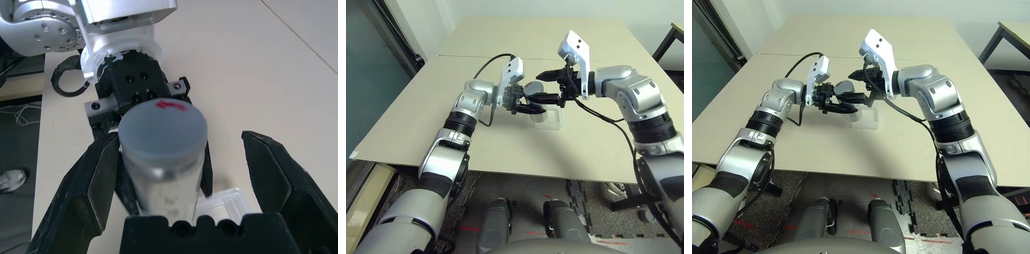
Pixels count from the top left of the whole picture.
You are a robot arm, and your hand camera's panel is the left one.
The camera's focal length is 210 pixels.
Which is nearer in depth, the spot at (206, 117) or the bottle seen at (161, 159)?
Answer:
the bottle seen at (161, 159)
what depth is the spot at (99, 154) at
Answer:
9.6 centimeters
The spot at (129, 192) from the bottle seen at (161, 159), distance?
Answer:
4.7 centimeters
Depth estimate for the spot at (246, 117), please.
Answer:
37.4 centimeters
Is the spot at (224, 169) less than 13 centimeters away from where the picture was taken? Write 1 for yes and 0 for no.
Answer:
0
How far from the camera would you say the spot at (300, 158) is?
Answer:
33.2 centimeters
